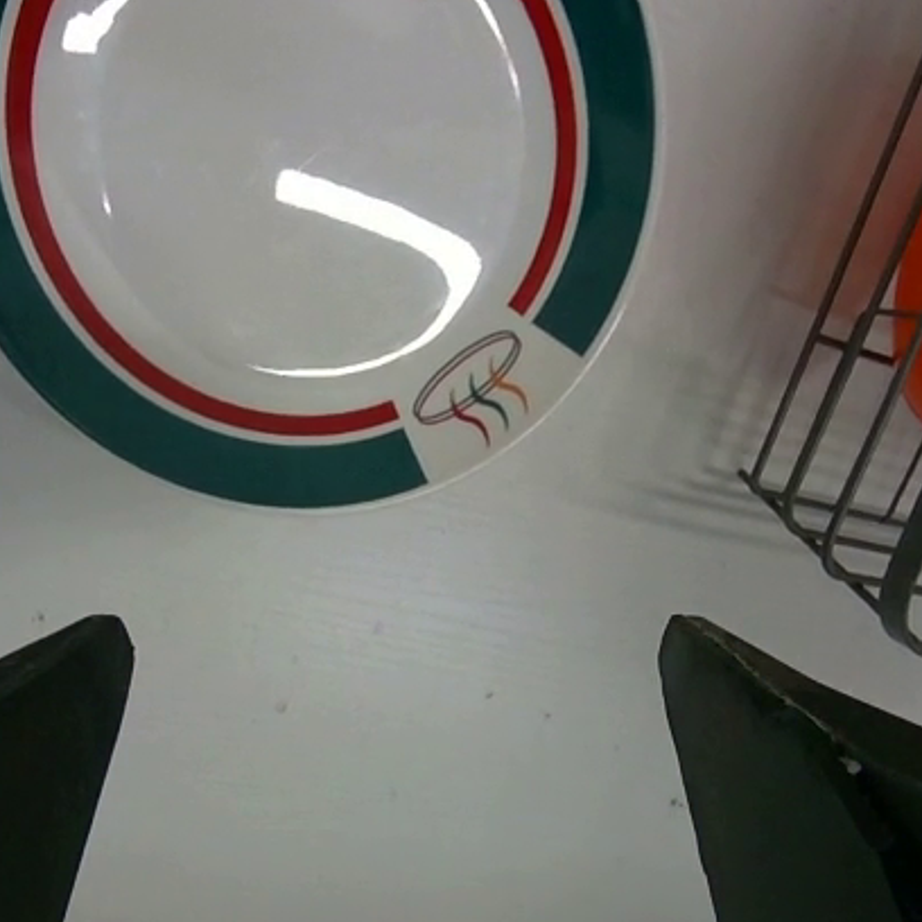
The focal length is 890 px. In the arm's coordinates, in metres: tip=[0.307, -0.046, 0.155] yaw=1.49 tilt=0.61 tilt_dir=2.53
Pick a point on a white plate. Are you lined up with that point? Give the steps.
White plate: at (299, 238)
Spot straight below the gripper: (260, 447)
Offset right in the picture: about 0.017 m
Offset up in the picture: about 0.059 m
Picture right, in the arm's axes = (cos(yaw), sin(yaw)) = (cos(1.49), sin(1.49)) = (0.081, 0.997)
Picture up, in the arm's axes = (-sin(yaw), cos(yaw)) = (-0.997, 0.081)
Move = offset right * picture right + offset up * picture up = 0.017 * (0.081, 0.997) + 0.059 * (-0.997, 0.081) = (-0.057, 0.022) m
Goal = tip + move = (0.307, -0.046) + (-0.057, 0.022) = (0.250, -0.024) m
Distance to move = sqrt((-0.057)^2 + 0.022^2) = 0.061 m
Lined up (within 0.02 m)? 0.061 >= 0.02, so no
